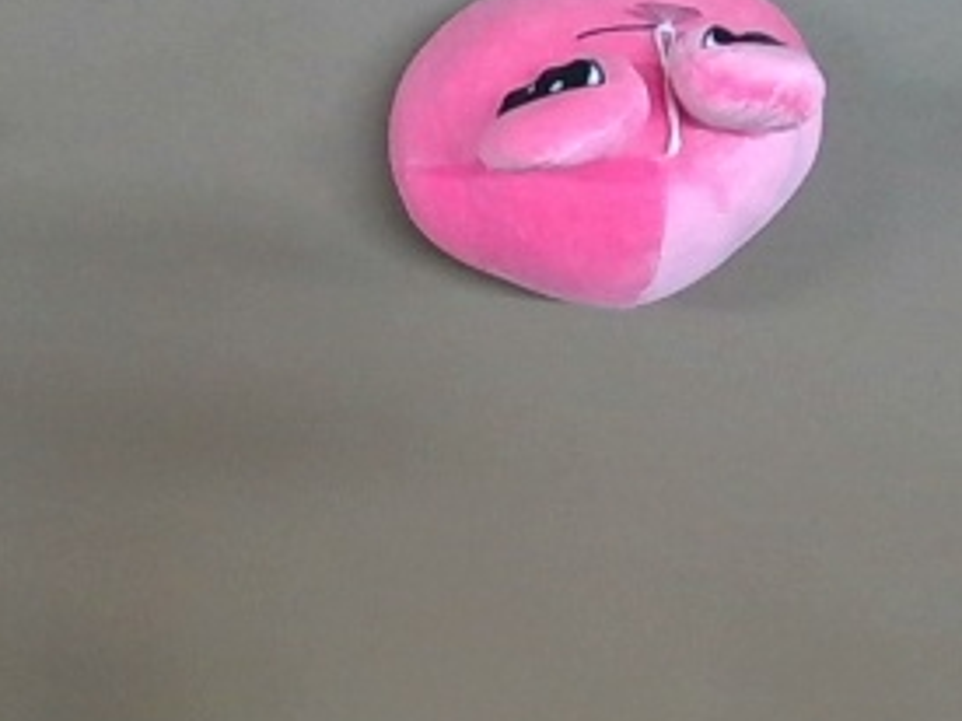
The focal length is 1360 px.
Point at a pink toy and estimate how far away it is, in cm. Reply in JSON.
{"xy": [603, 120], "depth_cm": 49.8}
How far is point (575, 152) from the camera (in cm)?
49.9
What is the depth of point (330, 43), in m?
0.667
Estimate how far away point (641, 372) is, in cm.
70.1
